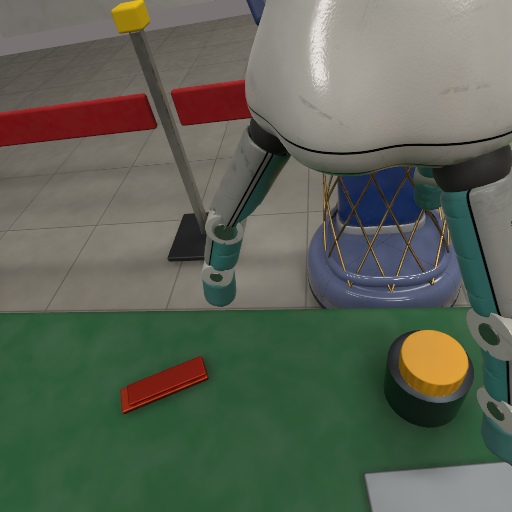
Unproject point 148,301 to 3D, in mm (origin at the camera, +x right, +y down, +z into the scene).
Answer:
(-478, 202, 1687)

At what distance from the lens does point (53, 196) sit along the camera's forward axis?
97.60 inches

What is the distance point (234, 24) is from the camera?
4674mm

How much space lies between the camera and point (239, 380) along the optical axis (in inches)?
16.66

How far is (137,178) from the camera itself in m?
2.458

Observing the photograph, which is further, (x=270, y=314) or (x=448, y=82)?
(x=270, y=314)

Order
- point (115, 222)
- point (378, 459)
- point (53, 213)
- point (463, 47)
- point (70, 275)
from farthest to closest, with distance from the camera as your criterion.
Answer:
point (53, 213) → point (115, 222) → point (70, 275) → point (378, 459) → point (463, 47)

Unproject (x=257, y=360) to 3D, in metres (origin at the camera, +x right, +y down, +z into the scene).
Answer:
(0.002, 0.120, 0.437)

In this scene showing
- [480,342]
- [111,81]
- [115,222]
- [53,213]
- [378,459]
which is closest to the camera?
[480,342]

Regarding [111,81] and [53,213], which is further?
[111,81]

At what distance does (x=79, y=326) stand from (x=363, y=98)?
1.717 ft

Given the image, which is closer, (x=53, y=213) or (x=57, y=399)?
(x=57, y=399)

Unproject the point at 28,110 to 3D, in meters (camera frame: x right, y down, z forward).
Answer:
(-0.907, -0.580, 1.513)

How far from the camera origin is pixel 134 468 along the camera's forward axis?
0.376 meters

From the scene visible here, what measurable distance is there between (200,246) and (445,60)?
1786 mm

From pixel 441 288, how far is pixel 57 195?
7.624ft

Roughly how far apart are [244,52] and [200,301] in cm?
318.0

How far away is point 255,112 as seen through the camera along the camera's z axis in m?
0.121

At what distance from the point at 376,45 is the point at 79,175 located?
9.417ft

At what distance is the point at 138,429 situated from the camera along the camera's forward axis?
403 mm

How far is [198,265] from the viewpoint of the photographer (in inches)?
70.63

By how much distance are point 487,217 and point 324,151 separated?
4.6 cm

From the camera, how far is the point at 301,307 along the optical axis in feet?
4.998
